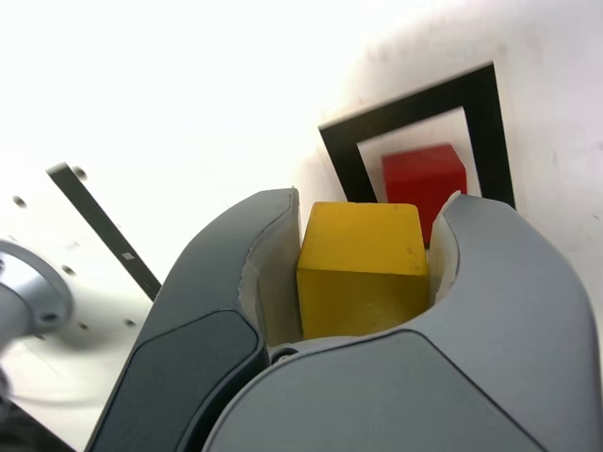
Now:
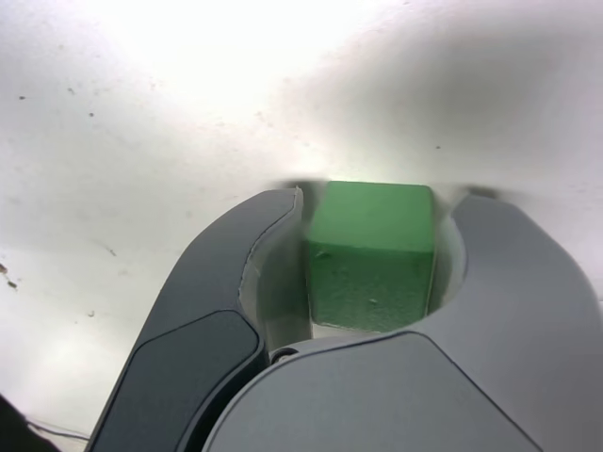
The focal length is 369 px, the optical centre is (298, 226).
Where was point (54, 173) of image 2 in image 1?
hidden
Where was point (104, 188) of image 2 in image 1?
hidden
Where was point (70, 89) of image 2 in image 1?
hidden
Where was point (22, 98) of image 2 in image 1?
hidden
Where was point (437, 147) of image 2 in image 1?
hidden
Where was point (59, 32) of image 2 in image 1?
hidden
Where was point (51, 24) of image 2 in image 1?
hidden
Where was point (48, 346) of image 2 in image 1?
out of view
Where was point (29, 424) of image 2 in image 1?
out of view
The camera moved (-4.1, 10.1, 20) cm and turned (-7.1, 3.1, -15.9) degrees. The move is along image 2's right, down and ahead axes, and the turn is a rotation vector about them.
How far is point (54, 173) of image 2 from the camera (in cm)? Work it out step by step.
In image 1: hidden, so can't triangulate
Depth ≈ 18.1 cm
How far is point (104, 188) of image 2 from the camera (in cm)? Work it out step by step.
In image 1: hidden, so can't triangulate
Depth ≈ 17.9 cm
